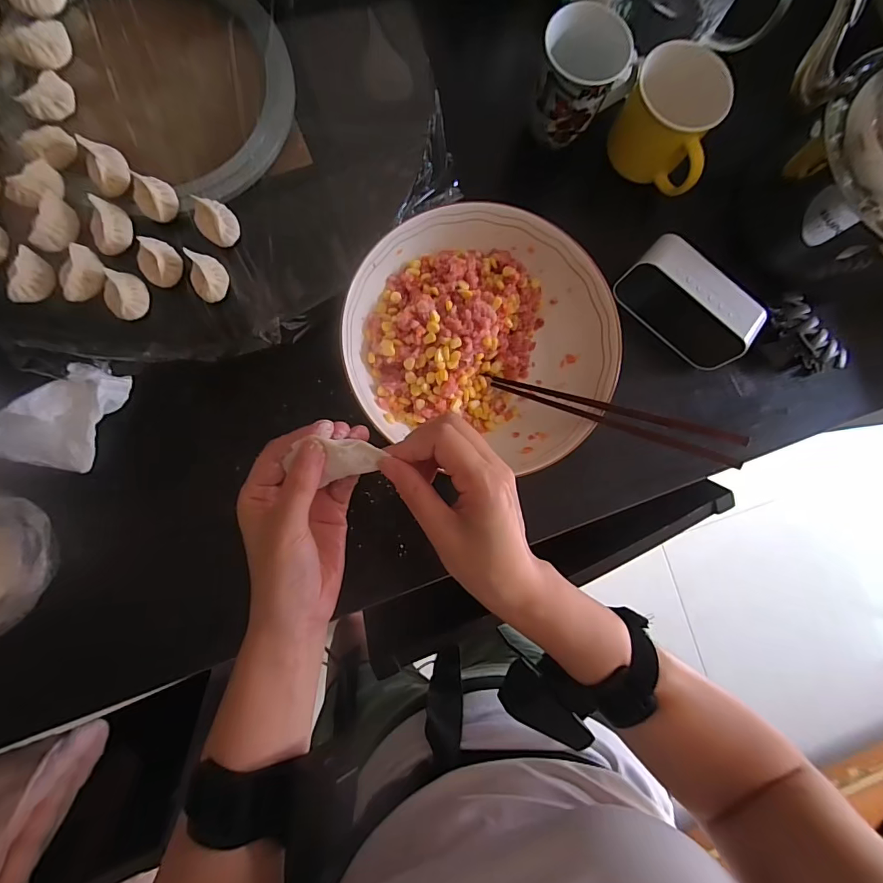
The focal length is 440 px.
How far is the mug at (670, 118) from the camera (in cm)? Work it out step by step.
Edge pixels: (702, 44), (639, 184)
Real size ~ 16.8 cm
Apparent size = sqrt((702 - 639)**2 + (184 - 44)**2) = 154 px
Depth = focal length * real size / apparent size = 440 * 16.8 / 154 = 48.0 cm
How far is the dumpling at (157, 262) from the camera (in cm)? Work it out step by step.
Edge pixels: (160, 240), (160, 288)
Real size ~ 4.6 cm
Apparent size = 288 - 240 = 48 px
Depth = focal length * real size / apparent size = 440 * 4.6 / 48 = 42.2 cm
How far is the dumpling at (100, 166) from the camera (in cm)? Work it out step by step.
Edge pixels: (81, 135), (109, 198)
Real size ~ 6.8 cm
Apparent size = sqrt((109 - 81)**2 + (198 - 135)**2) = 69 px
Depth = focal length * real size / apparent size = 440 * 6.8 / 69 = 43.4 cm
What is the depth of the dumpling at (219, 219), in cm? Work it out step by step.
Edge pixels: (191, 198), (236, 243)
Real size ~ 6.3 cm
Apparent size = sqrt((236 - 191)**2 + (243 - 198)**2) = 64 px
Depth = focal length * real size / apparent size = 440 * 6.3 / 64 = 43.3 cm
